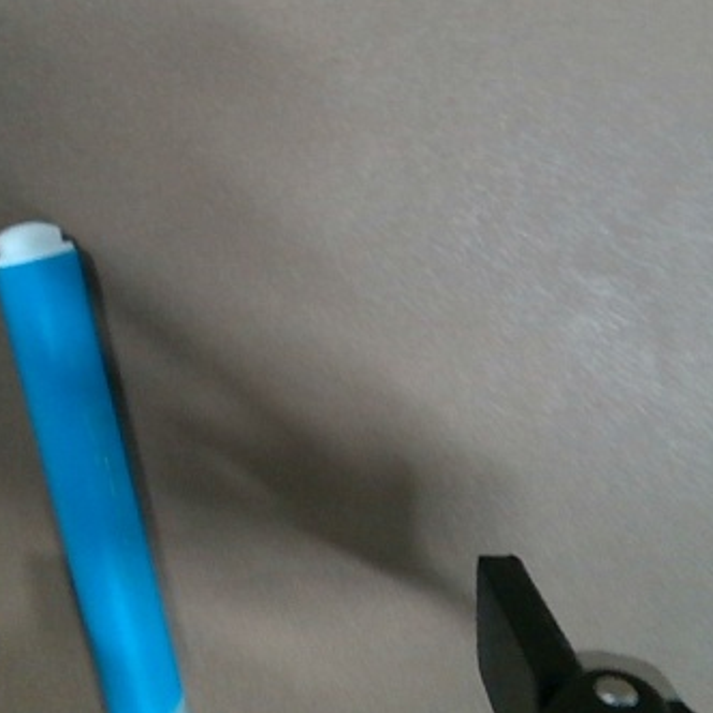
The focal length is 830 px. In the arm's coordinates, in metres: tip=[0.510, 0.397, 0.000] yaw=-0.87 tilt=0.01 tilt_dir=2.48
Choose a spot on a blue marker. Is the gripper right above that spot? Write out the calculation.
Blue marker: pixel (41, 290)
Where the gripper would land: (234, 574)
Error right in the picture ≈ -0.031 m
Error up in the picture ≈ 0.060 m
Picture right, in the arm's axes = (cos(yaw), sin(yaw)) = (cos(-0.87), sin(-0.87)) = (0.645, -0.764)
Picture up, in the arm's axes = (-sin(yaw), cos(yaw)) = (0.764, 0.645)
Move = error right × picture right + error up × picture up = -0.031 × (0.645, -0.764) + 0.060 × (0.764, 0.645) = (0.026, 0.062) m
Target = tip + move = (0.510, 0.397) + (0.026, 0.062) = (0.536, 0.459) m
Distance to move = √(0.026² + 0.062²) = 0.067 m
Lined up (within 0.02 m)? 0.067 ≥ 0.02, so no
